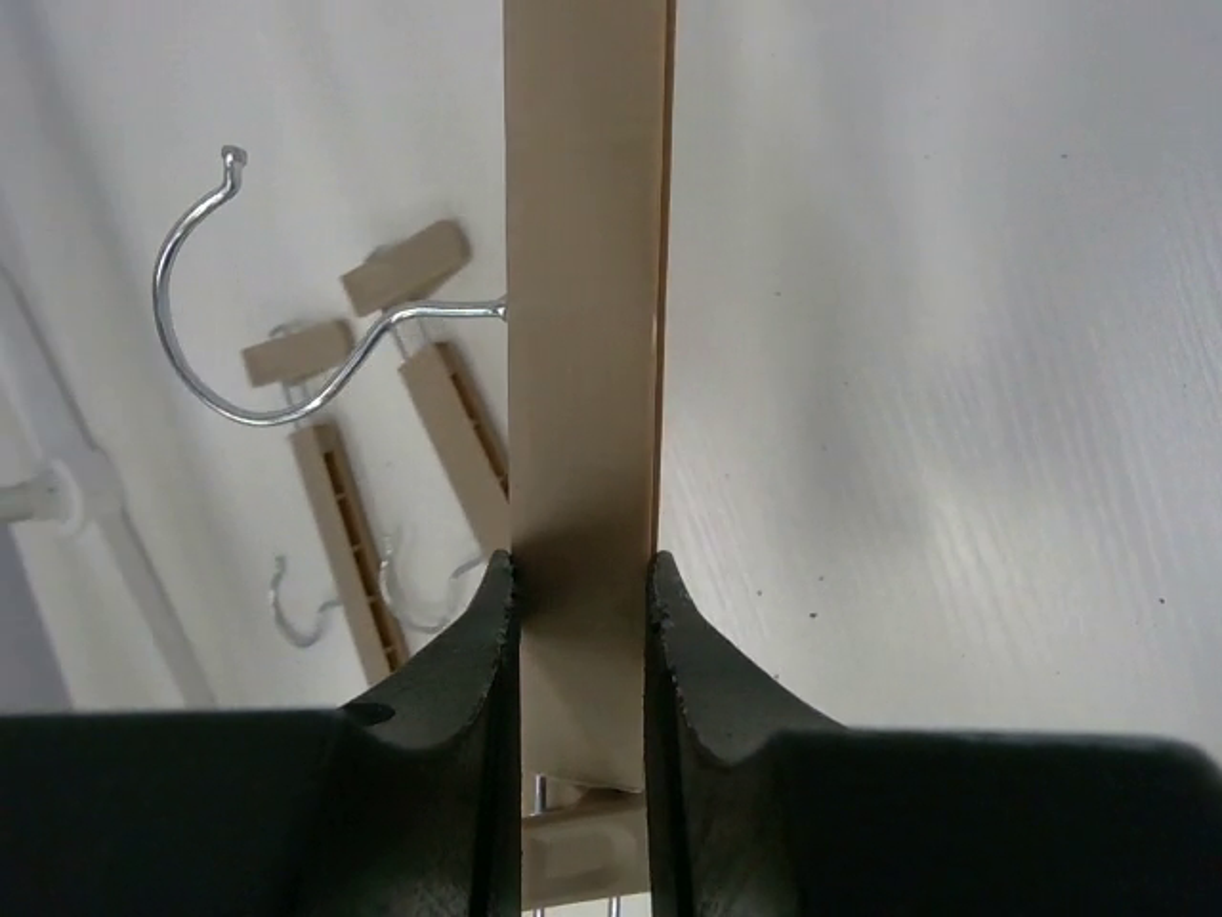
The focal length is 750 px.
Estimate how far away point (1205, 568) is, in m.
0.210
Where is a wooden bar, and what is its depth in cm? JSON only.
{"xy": [587, 65], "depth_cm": 11.9}
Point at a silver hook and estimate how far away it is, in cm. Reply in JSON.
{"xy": [231, 153], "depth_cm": 38.1}
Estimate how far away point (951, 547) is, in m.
0.243
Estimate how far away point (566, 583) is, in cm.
14.1
